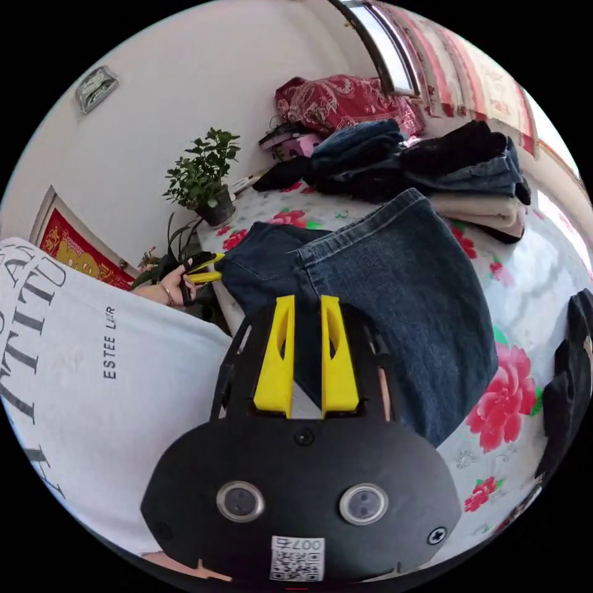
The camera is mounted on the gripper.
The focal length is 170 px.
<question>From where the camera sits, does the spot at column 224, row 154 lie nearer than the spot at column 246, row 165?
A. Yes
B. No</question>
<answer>A.</answer>
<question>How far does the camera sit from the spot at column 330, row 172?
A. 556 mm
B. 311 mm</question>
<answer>A.</answer>
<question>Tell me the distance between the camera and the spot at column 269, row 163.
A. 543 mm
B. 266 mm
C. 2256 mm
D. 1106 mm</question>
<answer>D.</answer>
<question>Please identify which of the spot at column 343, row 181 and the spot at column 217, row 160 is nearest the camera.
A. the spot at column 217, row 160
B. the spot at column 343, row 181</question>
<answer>B.</answer>
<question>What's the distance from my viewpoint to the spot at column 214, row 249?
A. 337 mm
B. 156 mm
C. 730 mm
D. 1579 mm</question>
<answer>C.</answer>
